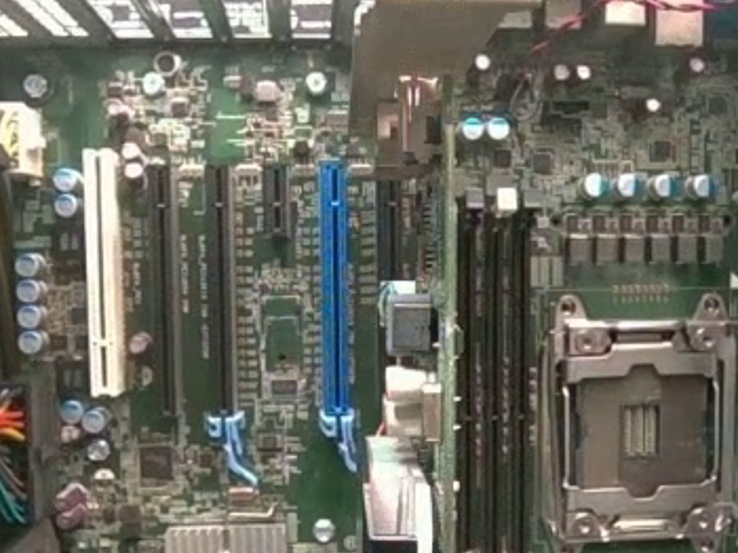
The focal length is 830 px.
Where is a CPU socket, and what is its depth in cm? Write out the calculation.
Position in the image: (639, 391)
Edges: (636, 322), (639, 540)
Apparent size = √((639 − 636)² + (540 − 322)²) = 218 px
Real size ≈ 8.3 cm
Depth = focal length × real size ÷ apparent size = 830 × 8.3 ÷ 218 = 31.6 cm
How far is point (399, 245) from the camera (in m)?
0.303
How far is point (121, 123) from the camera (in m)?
0.296
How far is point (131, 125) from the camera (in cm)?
29.7
